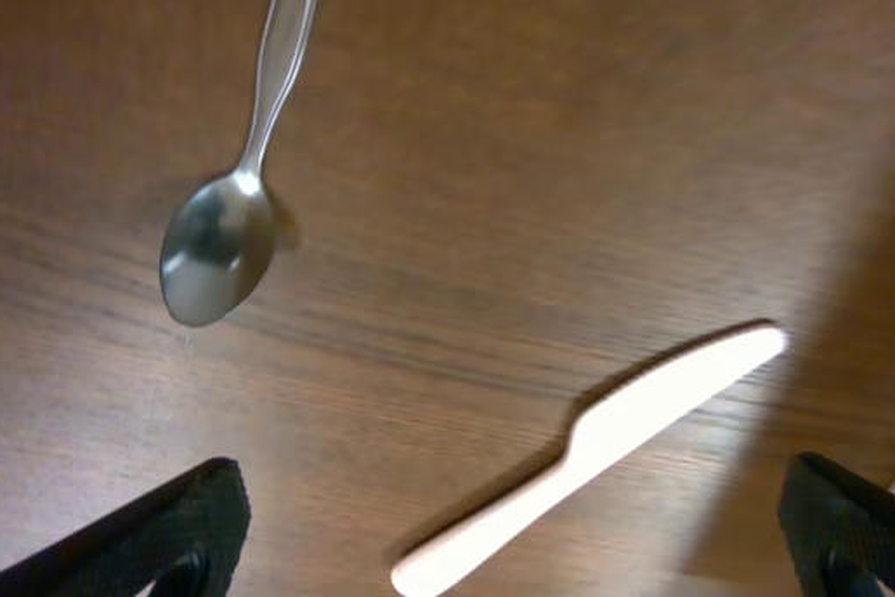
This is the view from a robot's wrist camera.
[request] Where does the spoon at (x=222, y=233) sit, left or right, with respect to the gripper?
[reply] left
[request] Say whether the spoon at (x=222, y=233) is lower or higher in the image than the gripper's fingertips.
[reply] higher
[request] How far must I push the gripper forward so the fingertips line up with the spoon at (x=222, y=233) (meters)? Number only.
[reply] 0.07
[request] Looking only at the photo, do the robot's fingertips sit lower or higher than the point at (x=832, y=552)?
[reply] higher
